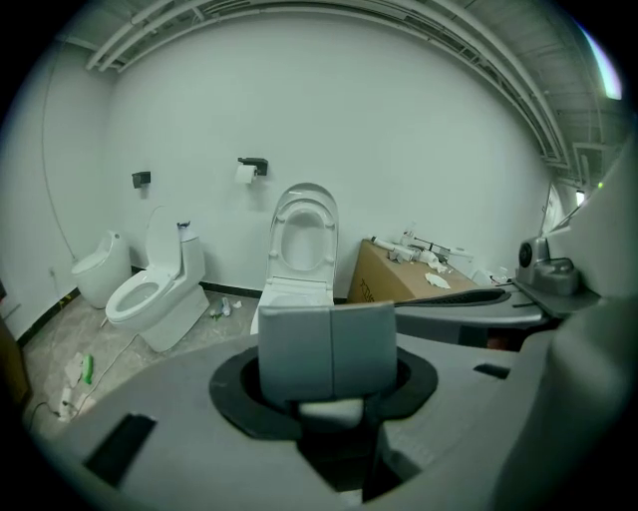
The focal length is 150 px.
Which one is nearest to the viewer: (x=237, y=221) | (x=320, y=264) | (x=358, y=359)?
(x=358, y=359)

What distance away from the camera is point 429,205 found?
0.985m

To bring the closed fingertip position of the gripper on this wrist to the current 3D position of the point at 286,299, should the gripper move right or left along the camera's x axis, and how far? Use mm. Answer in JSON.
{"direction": "left", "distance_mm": 189}

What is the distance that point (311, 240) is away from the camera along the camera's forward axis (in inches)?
32.92

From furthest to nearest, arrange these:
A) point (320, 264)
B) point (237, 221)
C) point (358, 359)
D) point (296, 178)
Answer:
point (237, 221) → point (296, 178) → point (320, 264) → point (358, 359)

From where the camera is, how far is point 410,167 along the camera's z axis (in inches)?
34.98

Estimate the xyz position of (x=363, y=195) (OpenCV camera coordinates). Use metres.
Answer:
(0.293, -0.404, 0.974)

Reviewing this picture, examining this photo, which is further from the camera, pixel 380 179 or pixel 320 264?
pixel 380 179

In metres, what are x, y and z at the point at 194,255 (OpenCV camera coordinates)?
(-0.856, 0.007, 0.853)

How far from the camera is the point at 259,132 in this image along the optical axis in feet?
2.594

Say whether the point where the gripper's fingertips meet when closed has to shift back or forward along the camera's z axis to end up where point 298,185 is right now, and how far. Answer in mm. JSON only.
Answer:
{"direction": "forward", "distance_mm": 633}

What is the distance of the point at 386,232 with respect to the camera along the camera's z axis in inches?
42.25

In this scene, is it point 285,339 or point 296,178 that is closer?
point 285,339

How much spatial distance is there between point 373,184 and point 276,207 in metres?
0.664

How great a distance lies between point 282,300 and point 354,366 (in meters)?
0.762

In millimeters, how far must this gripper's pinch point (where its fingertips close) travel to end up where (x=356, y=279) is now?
1025

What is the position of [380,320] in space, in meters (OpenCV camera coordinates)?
(0.029, 0.033, 0.067)

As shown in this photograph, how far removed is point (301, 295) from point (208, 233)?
2.999 ft

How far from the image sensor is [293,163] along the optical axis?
0.888 meters

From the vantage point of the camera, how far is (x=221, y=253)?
3.635 ft

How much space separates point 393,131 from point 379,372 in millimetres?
1245

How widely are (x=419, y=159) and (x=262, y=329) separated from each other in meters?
1.298

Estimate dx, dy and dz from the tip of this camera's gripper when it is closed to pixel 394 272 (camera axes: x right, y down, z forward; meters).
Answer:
(0.331, 0.034, 0.541)

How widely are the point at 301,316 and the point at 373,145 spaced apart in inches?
44.77

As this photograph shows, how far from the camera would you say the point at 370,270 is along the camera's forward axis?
0.881 meters

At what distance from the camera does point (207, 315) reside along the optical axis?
99.2cm

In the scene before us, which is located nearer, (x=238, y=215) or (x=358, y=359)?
(x=358, y=359)
